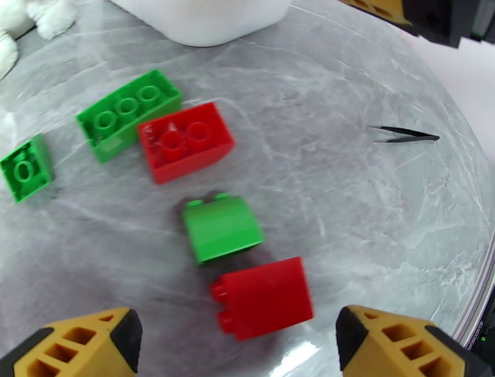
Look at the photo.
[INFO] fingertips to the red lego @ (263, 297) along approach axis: 0.02 m
